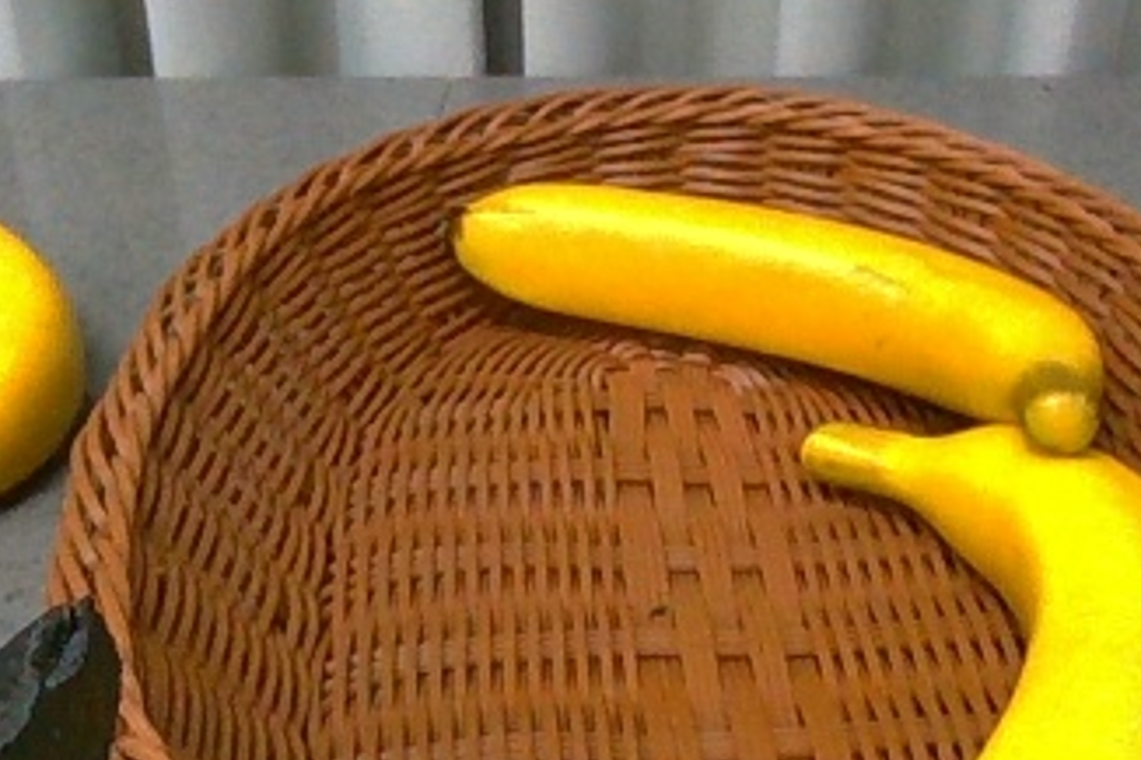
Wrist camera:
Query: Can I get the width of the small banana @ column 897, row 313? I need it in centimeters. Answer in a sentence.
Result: A gripper closing on the small banana @ column 897, row 313 needs an opening of about 3.9cm.
